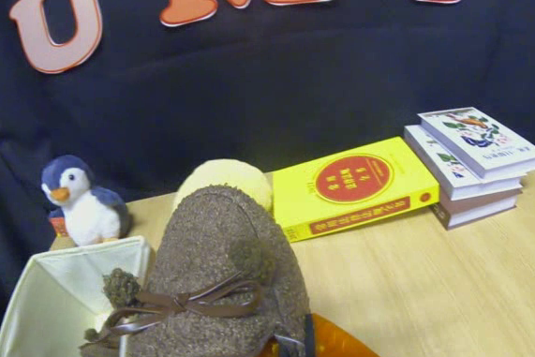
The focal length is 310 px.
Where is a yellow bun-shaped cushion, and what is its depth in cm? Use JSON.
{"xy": [221, 171], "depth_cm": 46.8}
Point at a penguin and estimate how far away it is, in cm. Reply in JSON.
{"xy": [92, 206], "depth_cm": 46.7}
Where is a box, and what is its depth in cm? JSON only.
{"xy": [59, 304], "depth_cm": 29.5}
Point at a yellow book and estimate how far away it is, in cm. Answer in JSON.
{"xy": [354, 187], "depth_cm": 48.7}
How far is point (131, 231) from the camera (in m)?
0.546
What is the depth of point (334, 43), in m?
0.570
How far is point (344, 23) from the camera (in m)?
0.542
